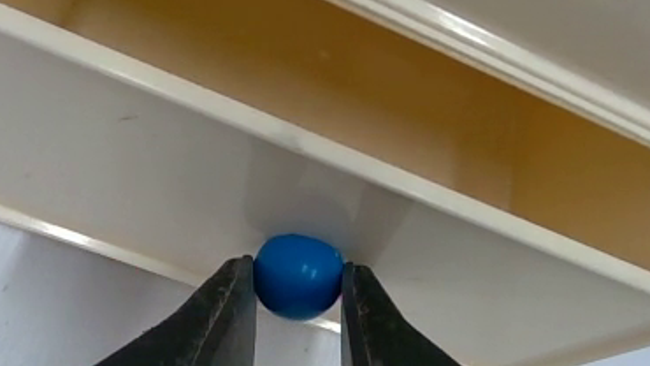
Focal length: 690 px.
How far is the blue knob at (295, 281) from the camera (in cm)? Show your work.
True size ≈ 1.6 cm
Opposite edges: (291, 319), (302, 237)
Size in the image = √((302 - 291)² + (319 - 237)²) = 83 px
Depth = focal length · true size / size in the image = 690 · 1.6 / 83 = 13.3 cm
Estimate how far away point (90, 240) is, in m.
0.16
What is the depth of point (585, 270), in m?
0.13
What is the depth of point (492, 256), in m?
0.13
